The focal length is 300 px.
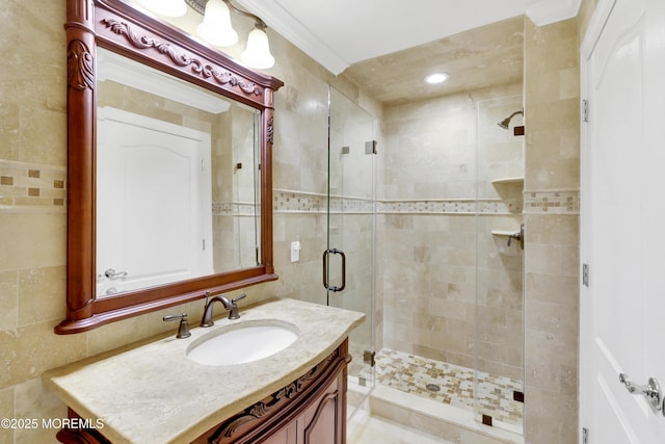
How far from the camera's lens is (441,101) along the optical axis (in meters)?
2.73

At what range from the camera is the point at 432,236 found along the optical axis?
278 centimetres

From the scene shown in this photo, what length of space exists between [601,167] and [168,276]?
1784 millimetres

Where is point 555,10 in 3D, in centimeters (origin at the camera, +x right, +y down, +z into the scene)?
(115, -108, 153)

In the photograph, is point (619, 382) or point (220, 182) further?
point (220, 182)

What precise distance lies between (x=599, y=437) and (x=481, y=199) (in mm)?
1656

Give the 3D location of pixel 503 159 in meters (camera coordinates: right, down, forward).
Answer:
(1.36, -0.50, 2.37)

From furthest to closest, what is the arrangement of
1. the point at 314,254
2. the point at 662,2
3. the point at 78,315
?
1. the point at 314,254
2. the point at 78,315
3. the point at 662,2

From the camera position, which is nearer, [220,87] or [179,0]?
[179,0]

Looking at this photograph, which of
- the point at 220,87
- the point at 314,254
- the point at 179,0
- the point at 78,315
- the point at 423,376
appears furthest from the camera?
the point at 423,376

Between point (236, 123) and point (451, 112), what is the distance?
6.70 feet

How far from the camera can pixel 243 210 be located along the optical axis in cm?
150

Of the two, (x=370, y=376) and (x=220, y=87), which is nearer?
(x=220, y=87)

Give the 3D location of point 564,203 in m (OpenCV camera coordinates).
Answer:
(1.19, -0.10, 1.53)

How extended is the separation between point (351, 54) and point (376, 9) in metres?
0.46

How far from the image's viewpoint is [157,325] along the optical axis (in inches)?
44.2

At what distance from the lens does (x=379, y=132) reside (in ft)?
9.61

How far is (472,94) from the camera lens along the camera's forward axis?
261 cm

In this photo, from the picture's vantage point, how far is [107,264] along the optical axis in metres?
1.00

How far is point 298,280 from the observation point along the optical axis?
5.98 ft

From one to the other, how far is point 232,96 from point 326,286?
1.21 m

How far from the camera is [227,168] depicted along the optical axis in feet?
4.61

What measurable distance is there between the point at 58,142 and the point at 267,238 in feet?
2.97
